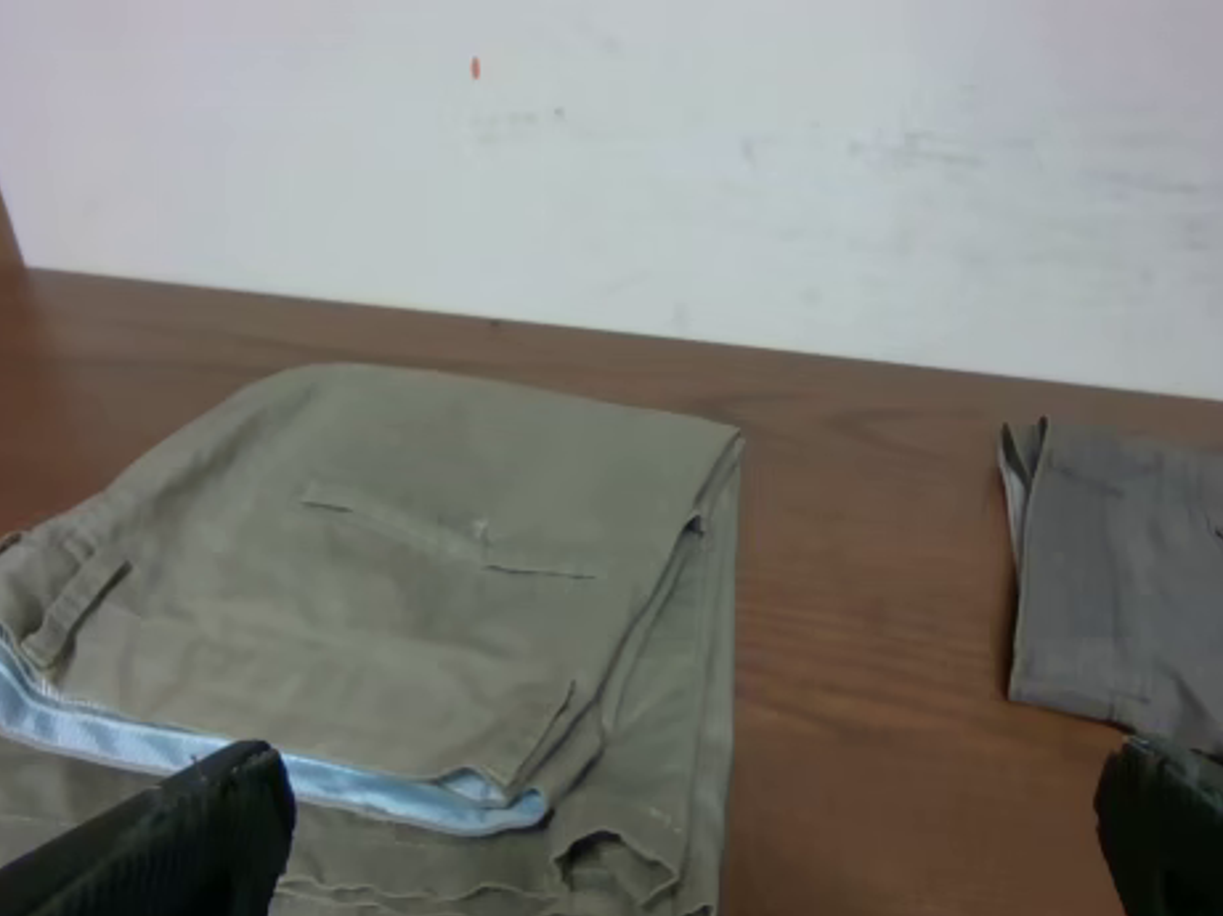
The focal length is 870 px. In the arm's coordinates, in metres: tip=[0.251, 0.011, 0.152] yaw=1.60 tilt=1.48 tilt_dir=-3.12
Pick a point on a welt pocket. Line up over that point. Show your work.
Welt pocket: at (447, 540)
Spot straight below the gripper: below the image
Error right in the image ≈ -0.089 m
Error up in the image ≈ 0.220 m
Image right, in the arm's axes = (cos(yaw), sin(yaw)) = (cos(1.60), sin(1.60)) = (-0.029, 1.000)
Image up, in the arm's axes = (-sin(yaw), cos(yaw)) = (-1.000, -0.029)
Move = error right × image right + error up × image up = -0.089 × (-0.029, 1.000) + 0.220 × (-1.000, -0.029) = (-0.217, -0.095) m
New position = tip + move = (0.251, 0.011) + (-0.217, -0.095) = (0.034, -0.084) m
Distance to move = √((-0.217)² + (-0.095)²) = 0.237 m
Lined up to begin with (within 0.02 m)? 0.237 ≥ 0.02, so no
